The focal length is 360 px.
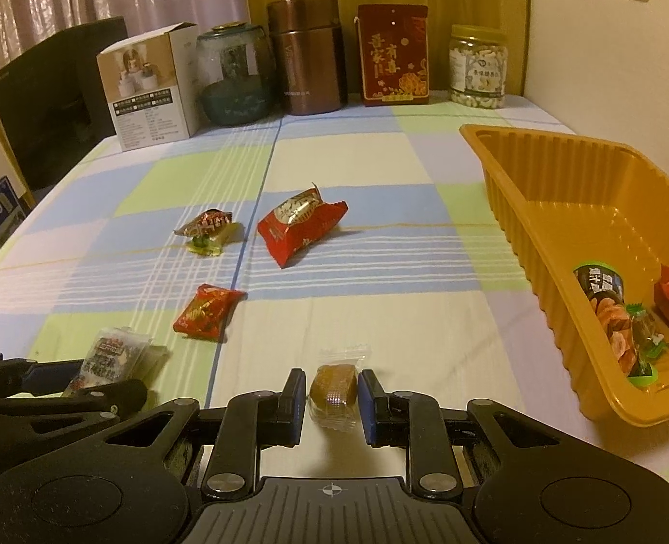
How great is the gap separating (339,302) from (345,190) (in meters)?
0.147

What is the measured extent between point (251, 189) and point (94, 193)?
0.250m

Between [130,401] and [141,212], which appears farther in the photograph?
[141,212]

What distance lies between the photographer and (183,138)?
0.512 m

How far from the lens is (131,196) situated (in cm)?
38.8

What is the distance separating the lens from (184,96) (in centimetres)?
47.7

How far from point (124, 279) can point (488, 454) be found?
0.299m

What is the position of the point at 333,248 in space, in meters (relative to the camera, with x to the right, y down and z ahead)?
(-0.001, -0.018, 0.277)

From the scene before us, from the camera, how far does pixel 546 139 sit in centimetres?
27.4

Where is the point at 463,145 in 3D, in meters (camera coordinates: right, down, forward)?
(0.159, -0.157, 0.409)

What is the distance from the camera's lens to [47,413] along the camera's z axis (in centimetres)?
10.4

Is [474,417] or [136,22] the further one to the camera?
[136,22]

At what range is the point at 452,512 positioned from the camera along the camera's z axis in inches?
1.87

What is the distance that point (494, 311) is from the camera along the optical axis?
0.216m

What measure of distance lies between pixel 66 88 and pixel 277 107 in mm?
529

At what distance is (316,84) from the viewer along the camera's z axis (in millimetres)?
502

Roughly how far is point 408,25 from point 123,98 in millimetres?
451

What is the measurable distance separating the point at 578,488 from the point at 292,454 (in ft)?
0.462

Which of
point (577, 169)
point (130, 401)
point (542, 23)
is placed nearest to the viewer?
point (130, 401)

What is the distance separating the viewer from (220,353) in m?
0.212

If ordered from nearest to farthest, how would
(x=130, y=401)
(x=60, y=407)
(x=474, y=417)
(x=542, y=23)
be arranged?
(x=474, y=417) → (x=60, y=407) → (x=130, y=401) → (x=542, y=23)

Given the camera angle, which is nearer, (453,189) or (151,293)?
(151,293)

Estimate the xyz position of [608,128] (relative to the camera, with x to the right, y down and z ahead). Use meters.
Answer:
(0.387, -0.210, 0.376)
